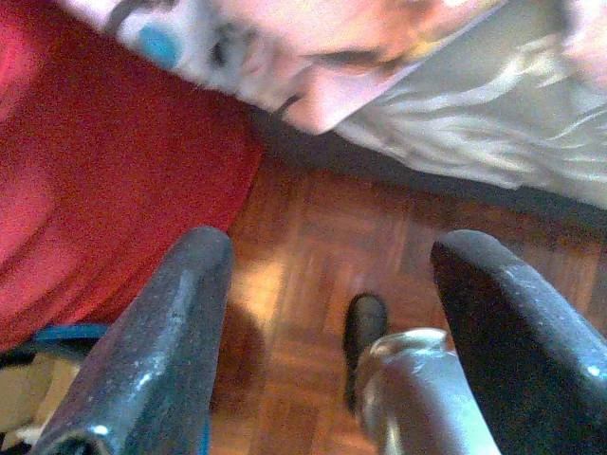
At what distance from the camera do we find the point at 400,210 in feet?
2.19

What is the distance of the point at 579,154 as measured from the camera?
33.0 centimetres

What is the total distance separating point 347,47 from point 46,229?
28.3 centimetres

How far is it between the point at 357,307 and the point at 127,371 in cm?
61.3

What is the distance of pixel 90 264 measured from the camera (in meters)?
0.38

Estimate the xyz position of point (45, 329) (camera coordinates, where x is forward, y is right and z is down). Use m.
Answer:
(0.370, -0.255, 0.099)

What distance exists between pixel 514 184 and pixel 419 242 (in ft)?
0.82

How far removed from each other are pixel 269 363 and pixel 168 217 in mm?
340

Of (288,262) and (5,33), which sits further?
(288,262)

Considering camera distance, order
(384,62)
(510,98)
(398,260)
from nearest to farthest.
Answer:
(384,62)
(510,98)
(398,260)

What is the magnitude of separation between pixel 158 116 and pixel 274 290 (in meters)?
0.38

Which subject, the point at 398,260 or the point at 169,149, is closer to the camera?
the point at 169,149

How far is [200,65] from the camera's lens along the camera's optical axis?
0.28 m

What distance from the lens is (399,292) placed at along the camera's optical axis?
65.8 centimetres

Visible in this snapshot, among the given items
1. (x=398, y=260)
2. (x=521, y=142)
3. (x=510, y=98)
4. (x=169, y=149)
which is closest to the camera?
(x=510, y=98)

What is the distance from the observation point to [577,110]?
283mm

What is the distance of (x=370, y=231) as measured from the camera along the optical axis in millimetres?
671

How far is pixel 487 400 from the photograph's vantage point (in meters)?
0.07

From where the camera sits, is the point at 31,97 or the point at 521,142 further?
the point at 521,142

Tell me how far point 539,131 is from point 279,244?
45.7 centimetres

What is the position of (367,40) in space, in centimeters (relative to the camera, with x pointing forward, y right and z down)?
(21.7, 3.6, -10.8)

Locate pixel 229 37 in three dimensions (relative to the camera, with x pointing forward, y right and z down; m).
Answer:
(0.262, -0.052, -0.133)

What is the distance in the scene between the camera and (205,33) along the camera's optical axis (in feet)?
0.86
